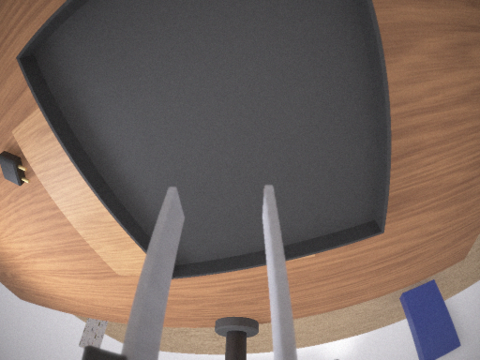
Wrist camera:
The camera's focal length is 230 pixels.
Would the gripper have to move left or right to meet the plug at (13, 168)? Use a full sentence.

In the photo, the plug at (13, 168) is found to the left of the gripper.

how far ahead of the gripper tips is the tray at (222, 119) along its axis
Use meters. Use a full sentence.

The approach-axis offset between the TCP and the tray at (222, 119) is 0.080 m.

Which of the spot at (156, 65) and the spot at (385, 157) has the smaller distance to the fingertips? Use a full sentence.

If you compare the spot at (156, 65) and the spot at (385, 157), the one nearest the gripper jaws is the spot at (156, 65).

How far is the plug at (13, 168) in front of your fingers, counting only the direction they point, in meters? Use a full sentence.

In the pointing direction, the distance still to close between the jaws and the plug at (13, 168) is 0.074 m.

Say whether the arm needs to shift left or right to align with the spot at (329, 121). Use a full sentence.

With the gripper as reference, the spot at (329, 121) sits to the right.

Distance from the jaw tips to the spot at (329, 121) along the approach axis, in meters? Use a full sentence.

Measured along the approach axis, the fingertips are short of the spot at (329, 121) by 0.079 m.

